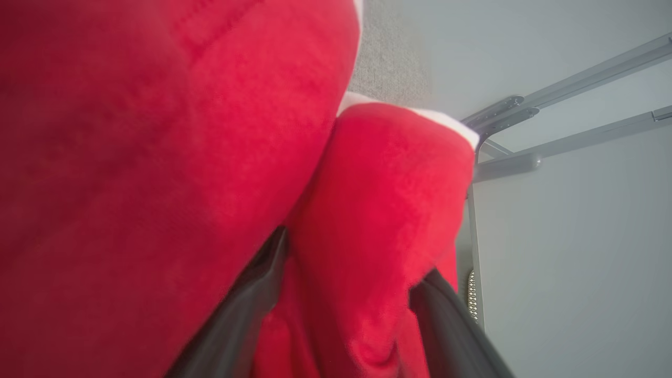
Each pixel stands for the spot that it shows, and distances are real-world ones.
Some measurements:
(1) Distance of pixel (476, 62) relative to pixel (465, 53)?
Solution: approximately 3.3 cm
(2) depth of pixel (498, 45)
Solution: approximately 46.5 cm
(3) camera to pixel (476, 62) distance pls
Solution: approximately 50.3 cm
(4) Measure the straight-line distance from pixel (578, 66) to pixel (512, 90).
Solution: approximately 11.5 cm
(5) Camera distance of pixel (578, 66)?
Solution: approximately 47.1 cm
